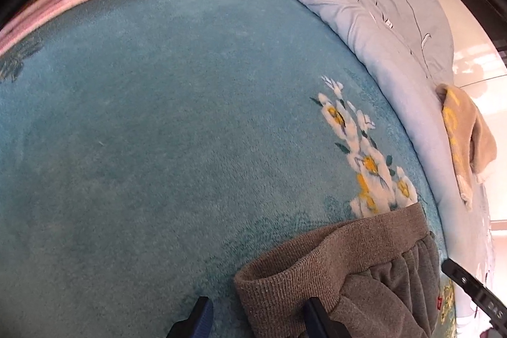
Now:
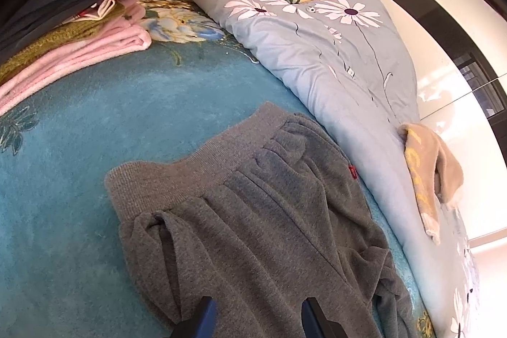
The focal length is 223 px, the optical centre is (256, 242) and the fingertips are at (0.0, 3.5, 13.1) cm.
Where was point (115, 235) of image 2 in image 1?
[120, 142]
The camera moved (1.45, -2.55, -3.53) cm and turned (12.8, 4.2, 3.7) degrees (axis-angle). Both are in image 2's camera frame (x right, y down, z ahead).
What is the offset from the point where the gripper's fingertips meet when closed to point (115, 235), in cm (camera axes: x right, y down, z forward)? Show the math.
In image 1: (120, 142)
Lens distortion: too large to triangulate
Estimated depth ~ 14.6 cm
Right of the camera ~ -10.8 cm
Down from the camera ~ -0.5 cm
Offset = (right, down, depth) - fingertips = (-10.8, -0.5, 14.6) - (0.0, 3.5, 13.1) = (-10.8, -4.0, 1.5) cm
Between the fingers? no
